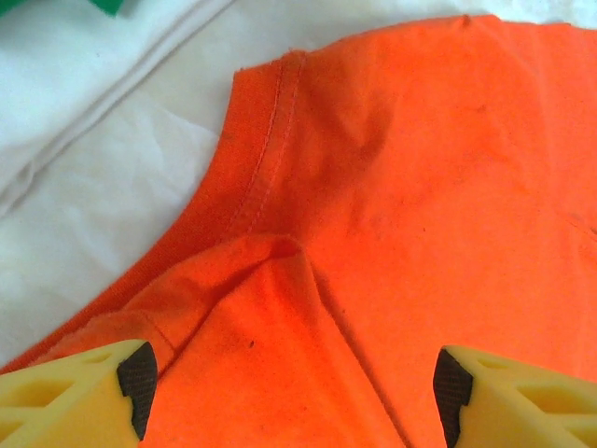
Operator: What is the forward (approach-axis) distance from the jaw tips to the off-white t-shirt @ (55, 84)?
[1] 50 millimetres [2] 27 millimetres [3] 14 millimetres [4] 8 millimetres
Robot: 1
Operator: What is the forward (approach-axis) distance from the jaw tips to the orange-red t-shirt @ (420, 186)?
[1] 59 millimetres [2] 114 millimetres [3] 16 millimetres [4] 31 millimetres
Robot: 2
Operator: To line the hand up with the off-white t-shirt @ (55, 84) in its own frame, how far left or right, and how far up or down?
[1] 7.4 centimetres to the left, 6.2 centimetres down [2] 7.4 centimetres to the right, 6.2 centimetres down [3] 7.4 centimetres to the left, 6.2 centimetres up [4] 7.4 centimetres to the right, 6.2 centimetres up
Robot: 3
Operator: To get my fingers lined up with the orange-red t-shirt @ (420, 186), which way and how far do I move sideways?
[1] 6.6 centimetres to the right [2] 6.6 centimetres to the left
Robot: 1
